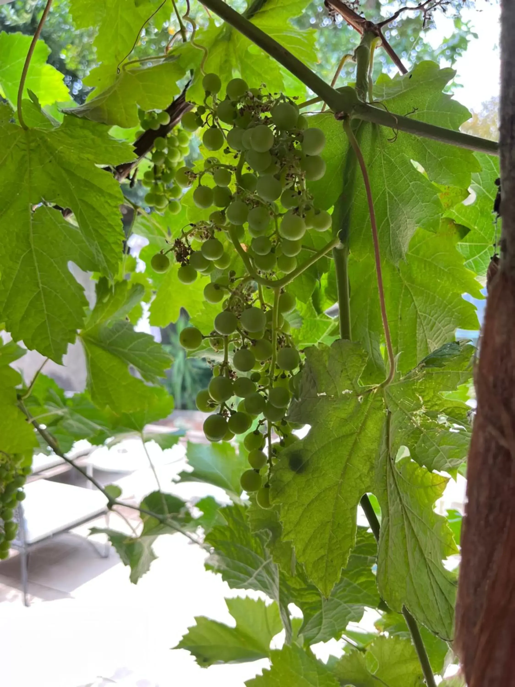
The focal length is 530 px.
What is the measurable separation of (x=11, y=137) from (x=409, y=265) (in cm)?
33

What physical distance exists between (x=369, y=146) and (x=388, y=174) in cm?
2

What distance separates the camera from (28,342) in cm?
42

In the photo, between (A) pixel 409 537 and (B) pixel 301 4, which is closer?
(A) pixel 409 537

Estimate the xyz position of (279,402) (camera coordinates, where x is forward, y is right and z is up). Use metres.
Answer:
(0.33, 0.01, -0.04)

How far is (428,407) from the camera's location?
333 mm

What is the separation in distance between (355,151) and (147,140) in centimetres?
36

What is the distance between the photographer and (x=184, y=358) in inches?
94.1

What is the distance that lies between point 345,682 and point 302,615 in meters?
0.18

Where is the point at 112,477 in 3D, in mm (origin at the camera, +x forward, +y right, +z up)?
(2316, -640, -591)

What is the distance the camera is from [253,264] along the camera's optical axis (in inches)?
13.8

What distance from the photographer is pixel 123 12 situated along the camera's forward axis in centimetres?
48

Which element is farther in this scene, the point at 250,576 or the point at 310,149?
the point at 250,576

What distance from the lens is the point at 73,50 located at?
792 mm

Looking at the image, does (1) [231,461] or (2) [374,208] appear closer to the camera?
(2) [374,208]

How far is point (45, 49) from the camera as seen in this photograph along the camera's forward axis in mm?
665

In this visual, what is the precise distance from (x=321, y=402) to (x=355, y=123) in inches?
7.4

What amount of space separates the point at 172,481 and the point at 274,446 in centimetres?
48

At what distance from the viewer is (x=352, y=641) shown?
71cm

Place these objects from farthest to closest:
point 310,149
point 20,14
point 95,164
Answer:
point 20,14 > point 95,164 > point 310,149

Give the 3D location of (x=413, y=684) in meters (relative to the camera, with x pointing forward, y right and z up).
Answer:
(0.45, 0.13, -0.29)

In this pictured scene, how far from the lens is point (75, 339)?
0.44 m

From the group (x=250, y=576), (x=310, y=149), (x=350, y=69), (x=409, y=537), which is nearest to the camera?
(x=310, y=149)
